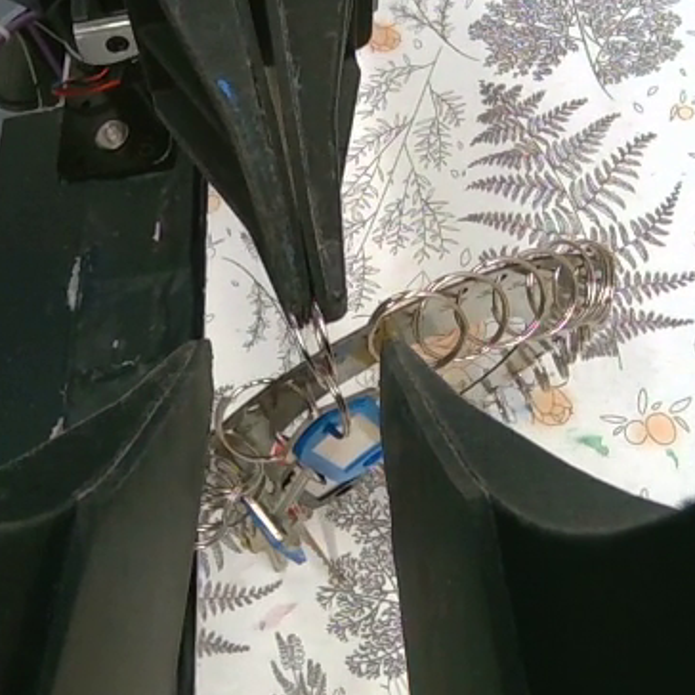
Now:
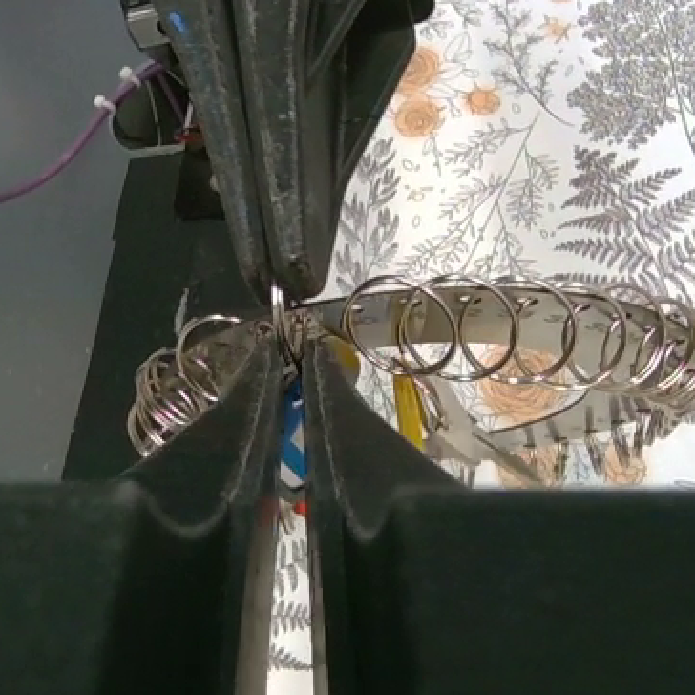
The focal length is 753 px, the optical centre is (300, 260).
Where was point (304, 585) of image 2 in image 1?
[238, 564]
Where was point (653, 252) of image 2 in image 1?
[565, 186]
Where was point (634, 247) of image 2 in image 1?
[546, 181]
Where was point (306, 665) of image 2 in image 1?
[241, 647]
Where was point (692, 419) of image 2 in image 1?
[613, 352]
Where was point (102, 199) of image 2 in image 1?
out of view
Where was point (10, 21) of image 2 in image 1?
out of view
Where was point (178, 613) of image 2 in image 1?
on the gripper
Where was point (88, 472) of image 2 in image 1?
out of view
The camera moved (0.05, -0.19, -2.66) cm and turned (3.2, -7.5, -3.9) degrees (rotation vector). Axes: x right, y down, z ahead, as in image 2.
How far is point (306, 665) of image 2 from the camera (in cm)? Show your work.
Same point in image 1: (241, 647)
Lens distortion: small
With the camera's turn undone = (241, 647) rotated by (-3.2, 7.5, 3.9) degrees = (311, 698)
Shift in y = 698 - 665 = 33 px
Pixels from centre = 698 - 260 = 438 px
Depth = (focal length * move down - pixels from centre * move ahead) / shift = (753 * (-0.19) - 438 * (-2.66)) / 33 = (-143.07 - (-1165.08)) / 33 = 1022.01 / 33 = 31.0 cm
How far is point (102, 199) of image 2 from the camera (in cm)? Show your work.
Same point in image 1: out of view, so can't triangulate
Estimated depth ~ 49.9 cm
